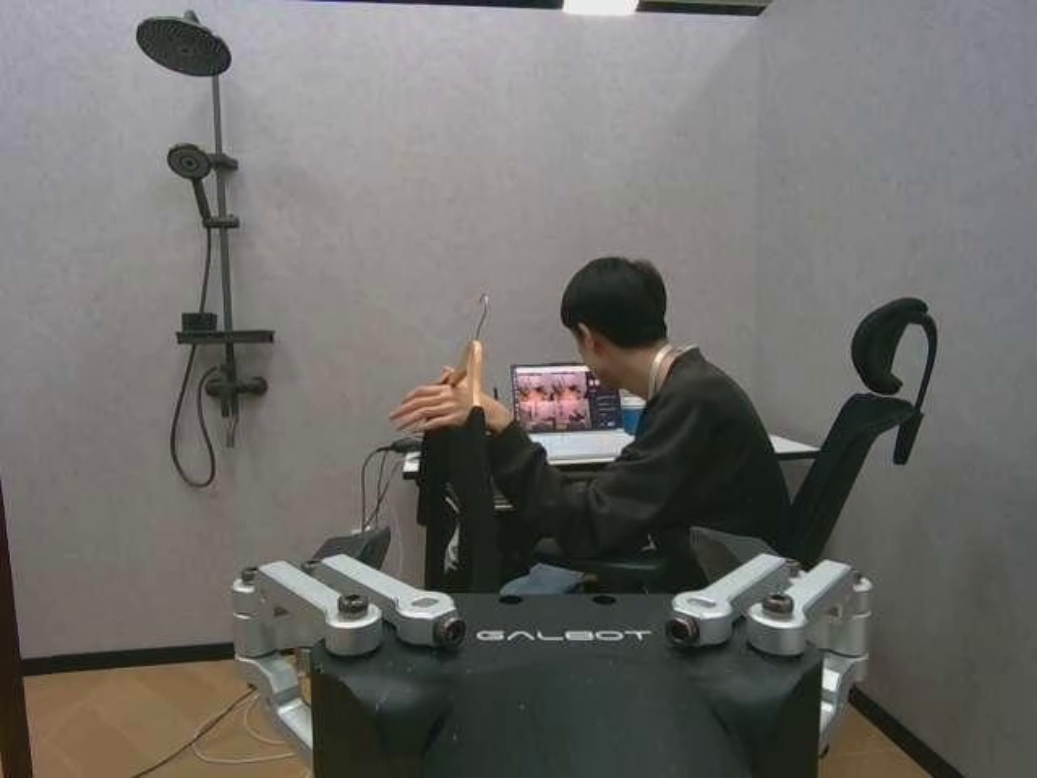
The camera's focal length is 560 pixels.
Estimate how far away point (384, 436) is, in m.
1.845
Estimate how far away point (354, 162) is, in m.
1.777
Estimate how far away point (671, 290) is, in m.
1.944
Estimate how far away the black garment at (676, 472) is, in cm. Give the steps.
Real size ≈ 42.4 cm
Opposite edges: (537, 531), (767, 435)
Apparent size = √((767 − 537)² + (531 − 435)²) = 249 px
Distance = focal length × real size ÷ apparent size = 560 × 42.4 ÷ 249 = 95.4 cm
